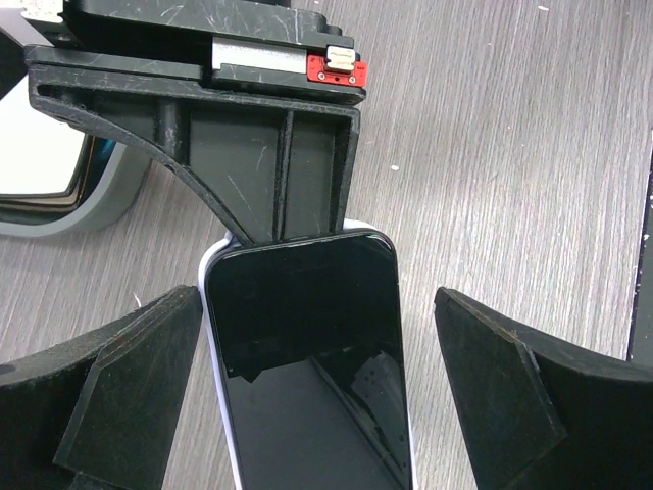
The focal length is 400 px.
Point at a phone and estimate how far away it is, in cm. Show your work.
Position in the image: (304, 315)
Edge pixels: (216, 373), (402, 356)
Size in pixels = sqrt((402 - 216)^2 + (373 - 356)^2) = 187 px
Physical size: about 7.0 cm
Distance = focal length * physical size / size in pixels = 400 * 7.0 / 187 = 15.0 cm
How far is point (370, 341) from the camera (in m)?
0.153
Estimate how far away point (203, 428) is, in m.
0.309
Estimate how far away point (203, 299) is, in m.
0.140
